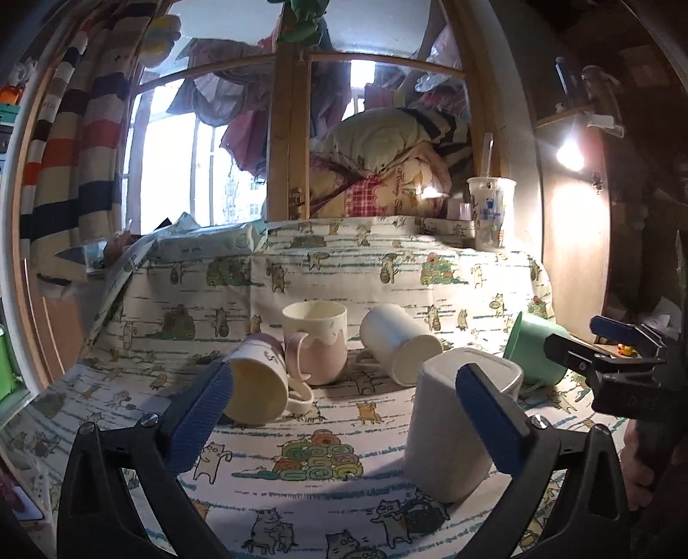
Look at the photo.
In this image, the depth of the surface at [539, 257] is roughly 51.5 cm.
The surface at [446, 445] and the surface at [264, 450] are 16.1 cm apart.
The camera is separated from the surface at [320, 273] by 45.8 cm.
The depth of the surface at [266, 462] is 18.9 cm.
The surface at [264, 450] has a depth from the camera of 20.2 cm.
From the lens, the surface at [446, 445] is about 13.7 cm away.
